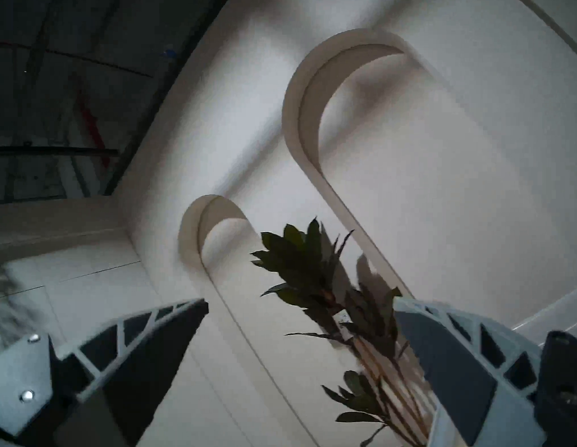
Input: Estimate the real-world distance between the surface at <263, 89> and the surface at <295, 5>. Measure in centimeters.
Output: 49.6 centimeters
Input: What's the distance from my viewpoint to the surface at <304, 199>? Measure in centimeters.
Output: 150.7 centimeters
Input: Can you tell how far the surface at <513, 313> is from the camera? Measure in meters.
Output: 1.166 meters
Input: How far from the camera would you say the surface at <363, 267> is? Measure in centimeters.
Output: 136.7 centimeters
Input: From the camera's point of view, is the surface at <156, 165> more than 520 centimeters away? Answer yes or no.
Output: No
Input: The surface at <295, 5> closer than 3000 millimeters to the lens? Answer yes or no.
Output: Yes
